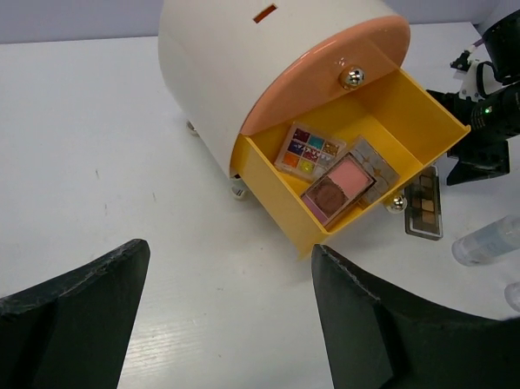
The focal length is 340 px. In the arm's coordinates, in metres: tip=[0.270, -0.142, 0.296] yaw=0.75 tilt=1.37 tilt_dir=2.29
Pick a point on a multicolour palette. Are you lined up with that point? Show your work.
Multicolour palette: at (310, 149)
Going straight down, the gripper lands at: (198, 336)
Error right in the image ≈ 0.111 m
Error up in the image ≈ 0.194 m
Image right, in the arm's axes = (cos(yaw), sin(yaw)) = (cos(0.75), sin(0.75)) = (0.732, 0.682)
Image up, in the arm's axes = (-sin(yaw), cos(yaw)) = (-0.682, 0.732)
Move = error right * image right + error up * image up = 0.111 * (0.732, 0.682) + 0.194 * (-0.682, 0.732) = (-0.051, 0.218) m
Goal = tip + move = (0.270, -0.142) + (-0.051, 0.218) = (0.219, 0.076) m
Length of the move = sqrt((-0.051)^2 + 0.218^2) = 0.224 m
Lined up (within 0.02 m)? 0.224 >= 0.02, so no
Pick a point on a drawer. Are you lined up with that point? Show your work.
Drawer: at (263, 178)
Going straight down, the gripper lands at: (198, 336)
Error right in the image ≈ 0.048 m
Error up in the image ≈ 0.126 m
Image right, in the arm's axes = (cos(yaw), sin(yaw)) = (cos(0.75), sin(0.75)) = (0.732, 0.682)
Image up, in the arm's axes = (-sin(yaw), cos(yaw)) = (-0.682, 0.732)
Move = error right * image right + error up * image up = 0.048 * (0.732, 0.682) + 0.126 * (-0.682, 0.732) = (-0.051, 0.125) m
Goal = tip + move = (0.270, -0.142) + (-0.051, 0.125) = (0.219, -0.017) m
Length of the move = sqrt((-0.051)^2 + 0.125^2) = 0.135 m
Lined up (within 0.02 m)? 0.135 >= 0.02, so no
